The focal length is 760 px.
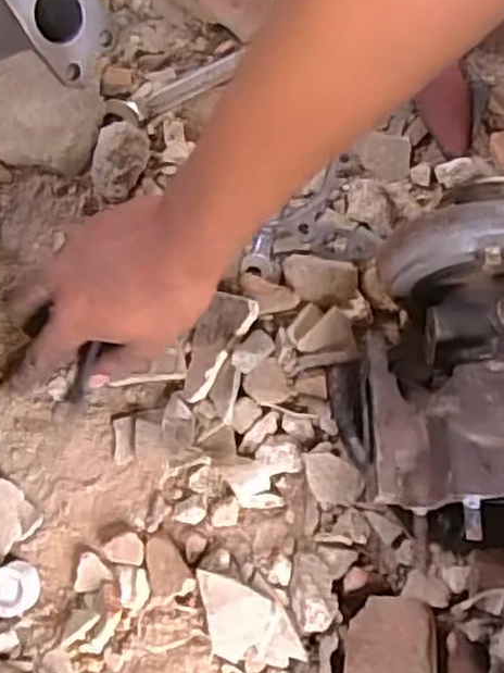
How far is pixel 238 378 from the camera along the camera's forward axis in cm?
49.1

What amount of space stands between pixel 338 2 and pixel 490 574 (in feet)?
1.129

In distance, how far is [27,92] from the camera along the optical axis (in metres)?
0.509

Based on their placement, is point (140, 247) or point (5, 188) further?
point (5, 188)

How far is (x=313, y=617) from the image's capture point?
1.528 feet

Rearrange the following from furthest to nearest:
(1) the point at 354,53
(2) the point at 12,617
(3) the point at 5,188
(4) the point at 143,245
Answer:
(3) the point at 5,188
(2) the point at 12,617
(4) the point at 143,245
(1) the point at 354,53

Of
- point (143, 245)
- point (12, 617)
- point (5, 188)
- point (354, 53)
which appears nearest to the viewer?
point (354, 53)

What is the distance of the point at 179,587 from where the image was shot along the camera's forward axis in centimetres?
47.0

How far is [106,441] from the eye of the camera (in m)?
0.499

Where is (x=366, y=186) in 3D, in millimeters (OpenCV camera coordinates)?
(81, -107, 529)

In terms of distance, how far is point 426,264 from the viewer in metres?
0.398

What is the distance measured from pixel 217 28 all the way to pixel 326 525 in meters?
0.366

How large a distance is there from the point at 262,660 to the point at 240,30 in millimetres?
416

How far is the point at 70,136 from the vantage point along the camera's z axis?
511 mm

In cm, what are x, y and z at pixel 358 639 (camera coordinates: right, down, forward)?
(6.1, 16.8, 45.8)

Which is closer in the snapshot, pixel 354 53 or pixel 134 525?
pixel 354 53

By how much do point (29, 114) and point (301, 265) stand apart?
21.3cm

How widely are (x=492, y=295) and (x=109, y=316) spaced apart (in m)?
0.209

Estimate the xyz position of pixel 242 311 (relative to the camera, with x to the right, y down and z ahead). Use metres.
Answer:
(-0.006, -0.018, 0.498)

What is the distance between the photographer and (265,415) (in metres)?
0.500

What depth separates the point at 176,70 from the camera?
551 millimetres

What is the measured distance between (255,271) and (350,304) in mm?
68
